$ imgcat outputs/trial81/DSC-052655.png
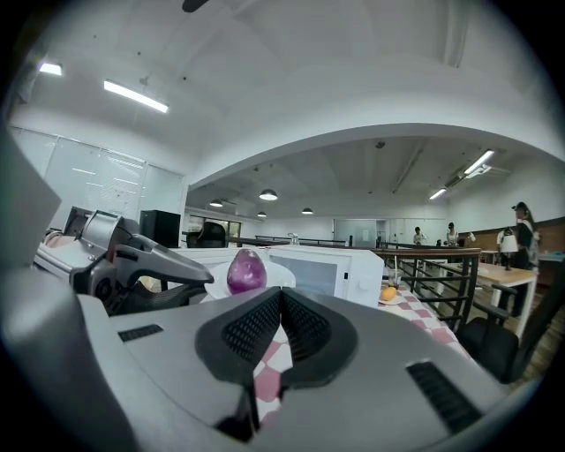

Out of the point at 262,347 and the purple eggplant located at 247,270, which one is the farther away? The purple eggplant located at 247,270.
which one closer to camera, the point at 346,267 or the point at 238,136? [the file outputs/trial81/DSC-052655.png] The point at 346,267.
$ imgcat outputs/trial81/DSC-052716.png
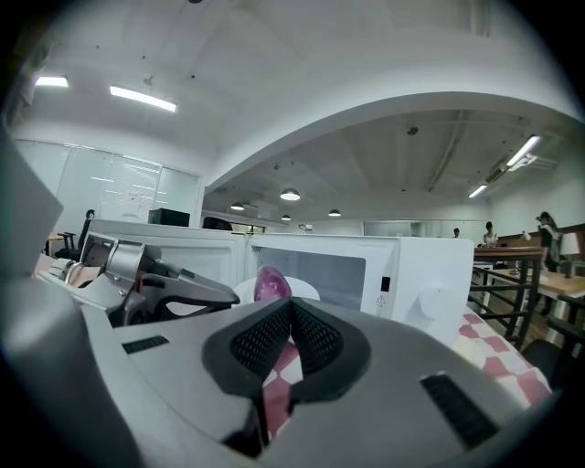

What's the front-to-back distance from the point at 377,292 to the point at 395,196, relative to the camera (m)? About 4.00 m.
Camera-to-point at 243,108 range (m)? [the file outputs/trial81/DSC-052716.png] About 2.04 m.
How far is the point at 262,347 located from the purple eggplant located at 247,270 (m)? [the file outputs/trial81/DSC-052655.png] About 0.08 m.
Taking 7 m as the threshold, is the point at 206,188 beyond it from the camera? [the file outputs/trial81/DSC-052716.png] No.
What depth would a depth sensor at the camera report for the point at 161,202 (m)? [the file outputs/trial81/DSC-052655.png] About 2.39 m.
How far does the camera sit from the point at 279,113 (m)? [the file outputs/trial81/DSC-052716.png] About 1.56 m.
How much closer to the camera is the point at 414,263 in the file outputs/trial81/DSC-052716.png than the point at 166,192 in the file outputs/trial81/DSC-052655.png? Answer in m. 2.32 m.
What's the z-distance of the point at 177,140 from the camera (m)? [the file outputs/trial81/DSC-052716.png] About 2.22 m.
